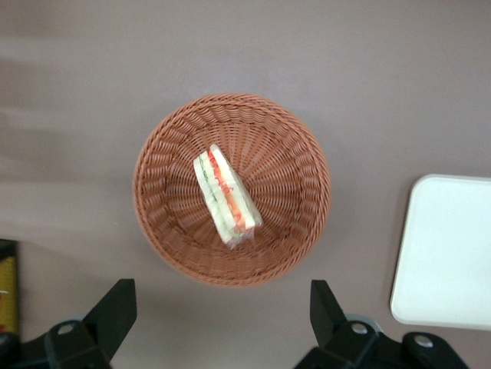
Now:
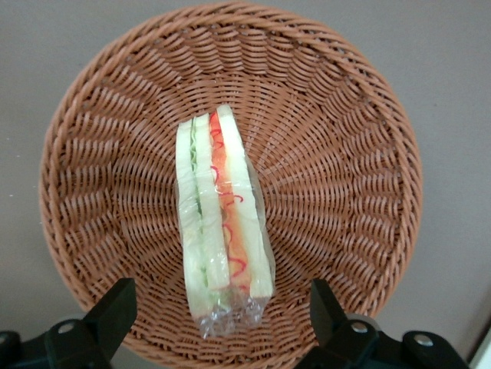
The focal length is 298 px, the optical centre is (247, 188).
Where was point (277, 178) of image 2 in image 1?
[252, 172]
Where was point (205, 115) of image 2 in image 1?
[205, 152]
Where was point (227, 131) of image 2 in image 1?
[217, 157]
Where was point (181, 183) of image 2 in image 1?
[203, 189]
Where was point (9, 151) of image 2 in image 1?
[109, 199]
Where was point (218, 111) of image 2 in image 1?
[210, 148]
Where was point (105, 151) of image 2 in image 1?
[159, 185]
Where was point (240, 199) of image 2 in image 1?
[232, 189]
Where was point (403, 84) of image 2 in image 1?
[306, 100]
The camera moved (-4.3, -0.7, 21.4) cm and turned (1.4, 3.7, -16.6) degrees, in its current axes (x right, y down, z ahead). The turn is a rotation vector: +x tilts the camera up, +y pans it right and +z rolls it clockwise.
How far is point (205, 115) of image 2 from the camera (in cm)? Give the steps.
Match in image 1: (205, 152)
Lens distortion: small
Corrected for the turn = (205, 152) rotated by (-1.4, -3.7, 16.6) degrees = (197, 146)
Parallax in y = 146 - 115 = 31 px
Pixels from centre = 146 - 188 = -42 px
Depth = (focal length * move down - pixels from centre * move ahead) / parallax = (298 * (-0.7) - (-42) * 21.4) / 31 = (-208.6 - (-898.8)) / 31 = 690.2 / 31 = 22.3 cm
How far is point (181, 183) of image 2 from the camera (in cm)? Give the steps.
Match in image 1: (203, 189)
Lens distortion: small
Corrected for the turn = (203, 189) rotated by (-1.4, -3.7, 16.6) degrees = (184, 181)
Parallax in x = 184 - 181 = 3 px, too small to triangulate
Depth ~ 19.5 cm
